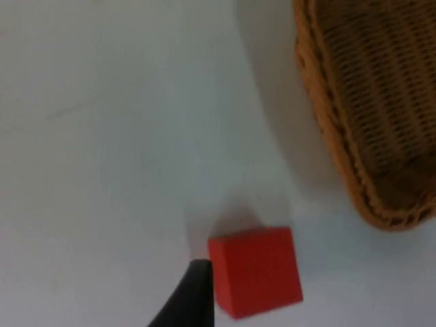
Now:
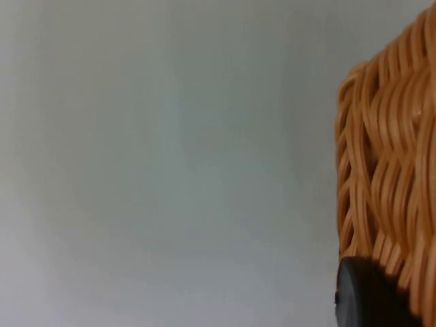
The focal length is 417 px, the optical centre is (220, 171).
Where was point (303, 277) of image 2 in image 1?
out of view
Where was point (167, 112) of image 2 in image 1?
out of view
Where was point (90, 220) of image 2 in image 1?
out of view
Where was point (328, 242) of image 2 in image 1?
out of view
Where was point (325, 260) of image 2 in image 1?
out of view
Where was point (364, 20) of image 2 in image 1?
out of view
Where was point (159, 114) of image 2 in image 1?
out of view
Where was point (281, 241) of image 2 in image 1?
out of view
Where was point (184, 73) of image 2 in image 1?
out of view
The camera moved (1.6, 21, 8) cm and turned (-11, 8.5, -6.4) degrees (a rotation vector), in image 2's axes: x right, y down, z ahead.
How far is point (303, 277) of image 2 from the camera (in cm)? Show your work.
In image 1: out of view, so can't triangulate
Depth ≈ 32.8 cm
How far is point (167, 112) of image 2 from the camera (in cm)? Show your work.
In image 1: out of view, so can't triangulate
Depth ≈ 27.9 cm
